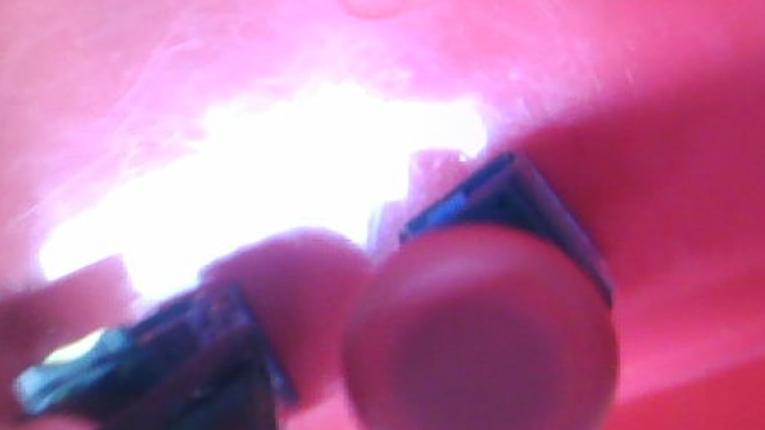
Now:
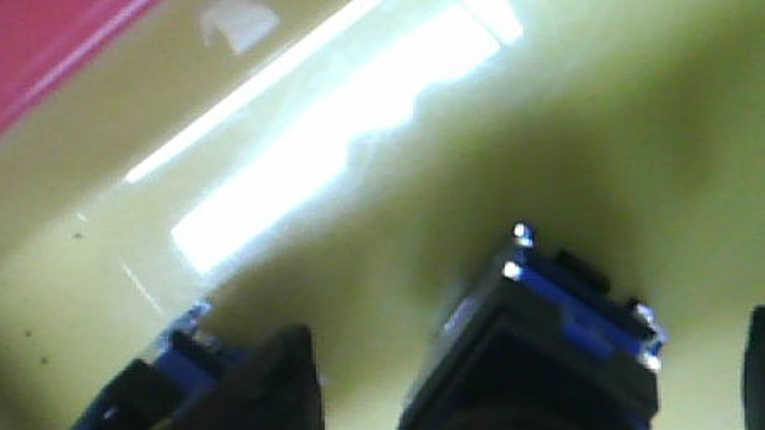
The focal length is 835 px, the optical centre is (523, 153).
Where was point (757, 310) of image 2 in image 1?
on the gripper
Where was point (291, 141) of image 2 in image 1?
out of view
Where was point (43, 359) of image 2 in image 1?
out of view
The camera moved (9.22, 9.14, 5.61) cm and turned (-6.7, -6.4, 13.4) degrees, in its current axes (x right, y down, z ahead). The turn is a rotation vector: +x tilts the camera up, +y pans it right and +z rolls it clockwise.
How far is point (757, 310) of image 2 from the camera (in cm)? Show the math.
Same point in image 1: it moves with the camera, so can't triangulate
Depth ≈ 11.3 cm
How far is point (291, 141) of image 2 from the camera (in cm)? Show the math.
Same point in image 1: out of view, so can't triangulate
Depth ≈ 15.3 cm
